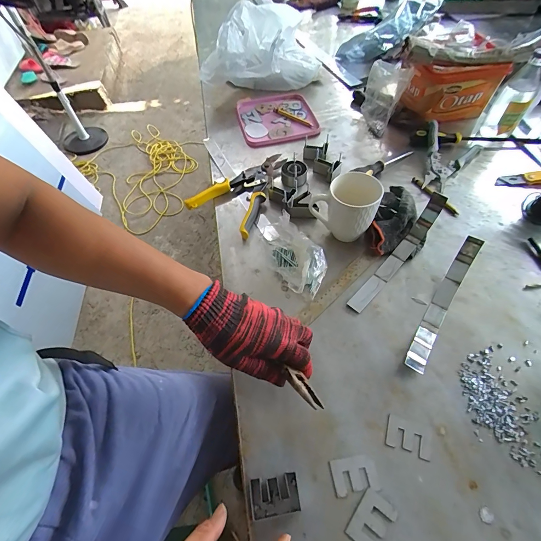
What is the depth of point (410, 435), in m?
0.393
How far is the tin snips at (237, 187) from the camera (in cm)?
64.8
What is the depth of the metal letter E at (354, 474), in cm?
37.5
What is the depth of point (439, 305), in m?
0.465
